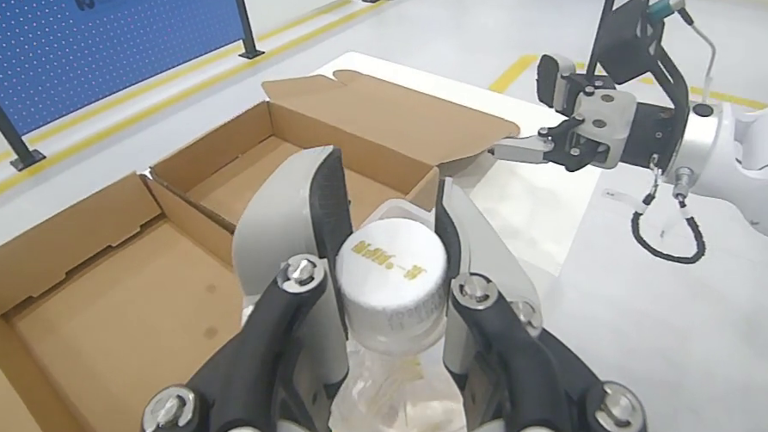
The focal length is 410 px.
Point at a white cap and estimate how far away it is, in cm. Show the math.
Pixel: (392, 266)
Edge pixels: (391, 218), (391, 354)
Size in the image = 354 - 218 = 136 px
Real size: about 3.8 cm
Distance from the camera = focal length * real size / size in the image = 410 * 3.8 / 136 = 11.5 cm
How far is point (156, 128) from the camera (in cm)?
218.8
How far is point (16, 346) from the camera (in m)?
0.394
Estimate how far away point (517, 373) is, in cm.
7.4
